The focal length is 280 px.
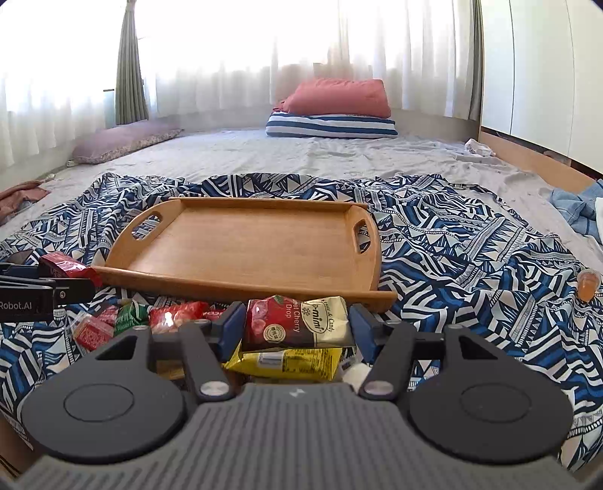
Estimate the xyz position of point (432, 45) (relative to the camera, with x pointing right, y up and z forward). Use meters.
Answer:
(0.795, 1.153, 1.225)

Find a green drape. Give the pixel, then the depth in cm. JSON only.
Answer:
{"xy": [130, 64], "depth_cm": 129.4}

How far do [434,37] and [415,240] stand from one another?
5.181ft

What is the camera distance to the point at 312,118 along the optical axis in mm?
1233

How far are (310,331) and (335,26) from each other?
173.3 cm

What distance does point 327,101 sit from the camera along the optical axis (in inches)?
48.45

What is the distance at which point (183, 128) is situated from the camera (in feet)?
5.346

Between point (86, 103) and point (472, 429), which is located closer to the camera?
point (472, 429)

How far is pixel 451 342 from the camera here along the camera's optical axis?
7.2 centimetres

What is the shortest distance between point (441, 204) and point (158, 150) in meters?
1.197

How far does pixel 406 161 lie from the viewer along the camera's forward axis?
2.816 ft

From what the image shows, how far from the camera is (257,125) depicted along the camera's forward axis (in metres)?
1.604

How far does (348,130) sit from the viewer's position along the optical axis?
121.3cm

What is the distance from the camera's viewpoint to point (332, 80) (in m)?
1.304

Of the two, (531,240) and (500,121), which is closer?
(531,240)

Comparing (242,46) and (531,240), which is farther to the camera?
(242,46)

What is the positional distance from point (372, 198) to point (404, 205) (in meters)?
0.071

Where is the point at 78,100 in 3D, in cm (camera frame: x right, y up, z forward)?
(-124.6, 79.1, 107.7)
